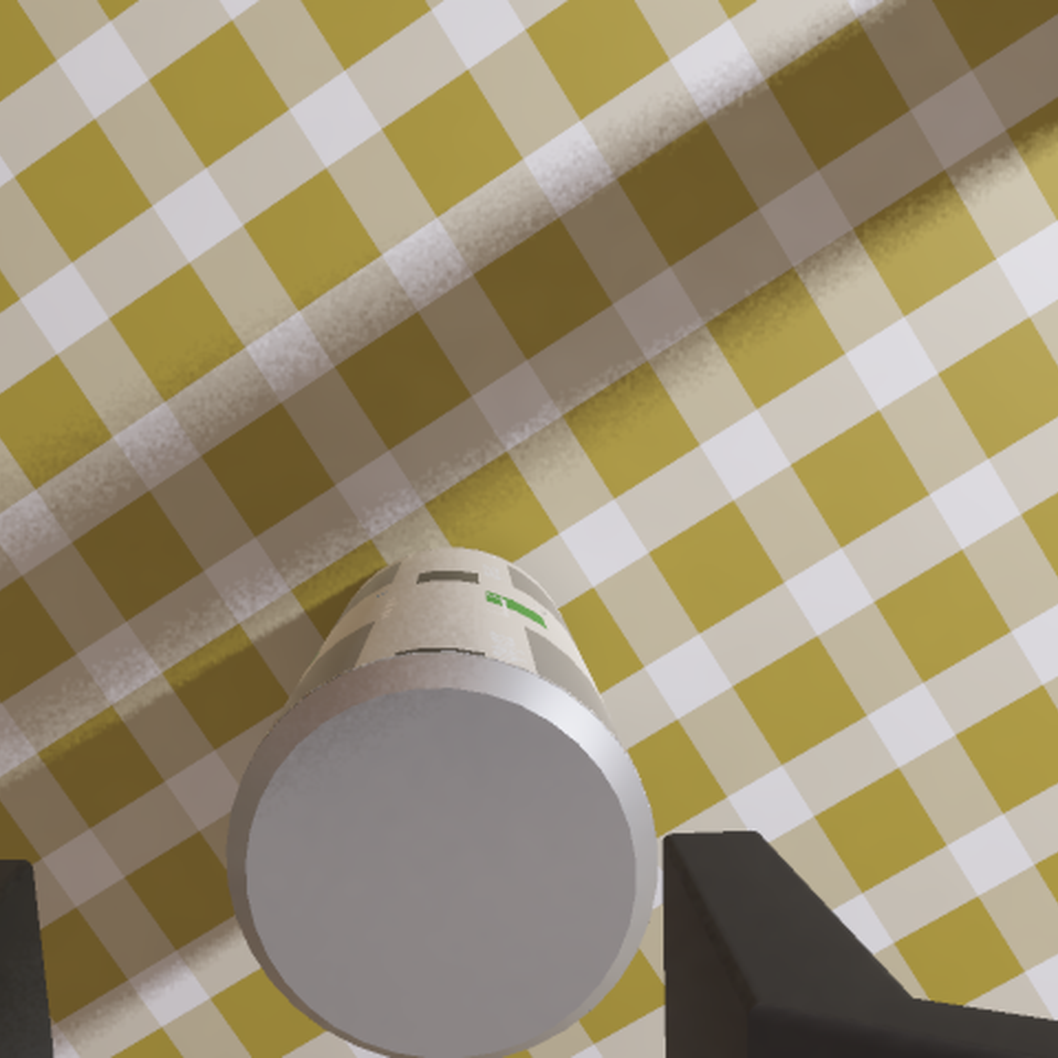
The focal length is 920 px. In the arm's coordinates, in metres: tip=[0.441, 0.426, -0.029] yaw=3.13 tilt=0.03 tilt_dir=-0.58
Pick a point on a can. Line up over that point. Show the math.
Can: pixel (444, 821)
Where the gripper would land: (399, 745)
Gap right in the image ≈ 0.005 m
Gap up in the image ≈ -0.012 m
Image right, in the arm's axes = (cos(yaw), sin(yaw)) = (cos(3.13), sin(3.13)) = (-1.000, 0.012)
Image up, in the arm's axes = (-sin(yaw), cos(yaw)) = (-0.012, -1.000)
Move = gap right × image right + gap up × image up = 0.005 × (-1.000, 0.012) + (-0.012) × (-0.012, -1.000) = (-0.005, 0.012) m
Goal = tip + move = (0.441, 0.426) + (-0.005, 0.012) = (0.436, 0.438) m
Length of the move = √((-0.005)² + 0.012²) = 0.013 m
Lined up before moving (within 0.02 m)? 0.013 < 0.02, so yes
